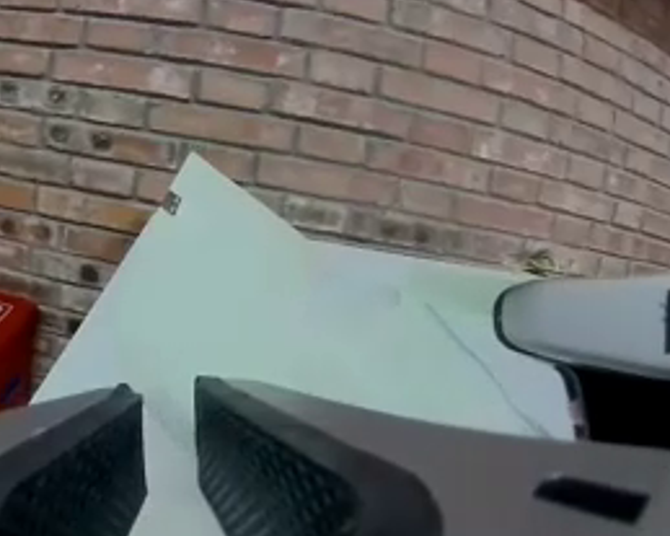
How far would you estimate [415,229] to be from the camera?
71.5 centimetres

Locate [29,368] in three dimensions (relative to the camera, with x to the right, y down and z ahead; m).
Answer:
(-0.520, 0.216, 0.564)

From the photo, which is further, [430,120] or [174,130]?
[430,120]

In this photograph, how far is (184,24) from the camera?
1.590ft

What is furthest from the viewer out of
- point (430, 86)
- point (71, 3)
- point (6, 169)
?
point (430, 86)

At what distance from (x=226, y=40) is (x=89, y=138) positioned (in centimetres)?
27.2

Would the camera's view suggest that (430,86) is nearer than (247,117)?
No

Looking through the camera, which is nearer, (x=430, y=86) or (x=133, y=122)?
(x=133, y=122)

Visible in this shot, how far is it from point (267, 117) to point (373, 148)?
0.181 metres

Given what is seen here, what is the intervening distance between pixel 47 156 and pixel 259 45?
393mm

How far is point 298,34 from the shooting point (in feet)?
1.786

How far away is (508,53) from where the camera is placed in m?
0.662

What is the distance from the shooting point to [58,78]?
447 mm

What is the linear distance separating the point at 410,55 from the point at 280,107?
233mm

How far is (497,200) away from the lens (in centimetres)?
74.8

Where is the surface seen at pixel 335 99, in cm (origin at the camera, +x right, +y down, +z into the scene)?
(1.2, -25.9, 59.7)

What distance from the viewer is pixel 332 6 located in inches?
21.45

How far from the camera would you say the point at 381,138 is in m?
0.642

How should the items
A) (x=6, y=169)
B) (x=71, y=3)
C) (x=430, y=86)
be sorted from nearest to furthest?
(x=71, y=3) → (x=6, y=169) → (x=430, y=86)

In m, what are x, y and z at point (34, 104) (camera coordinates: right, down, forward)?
(-0.457, -0.250, 0.448)

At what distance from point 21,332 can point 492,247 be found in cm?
84.3

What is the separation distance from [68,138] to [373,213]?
522 millimetres

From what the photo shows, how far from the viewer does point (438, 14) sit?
1.973 ft
